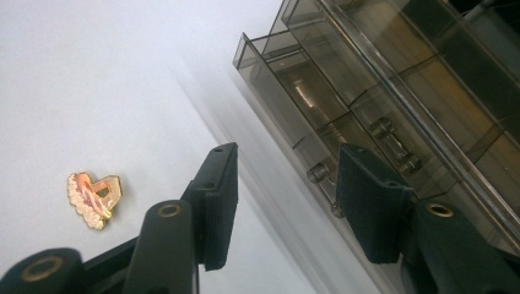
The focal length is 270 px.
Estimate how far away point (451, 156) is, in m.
0.135
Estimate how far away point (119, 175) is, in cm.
17.7
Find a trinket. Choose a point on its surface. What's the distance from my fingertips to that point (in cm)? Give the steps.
Where the fingertips would meet: at (280, 162), depth ≈ 11.2 cm
Trinket: at (93, 197), depth ≈ 15.9 cm
Ahead = object depth - fingertip depth = 15.9 - 11.2 = 4.7 cm
Right of the fingertips ≈ -10.8 cm
Down from the fingertips ≈ 2.4 cm
Total distance = √(ahead² + right² + down²) = √(4.7² + (-10.8)² + 2.4²) = 12.0 cm
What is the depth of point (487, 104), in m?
0.218
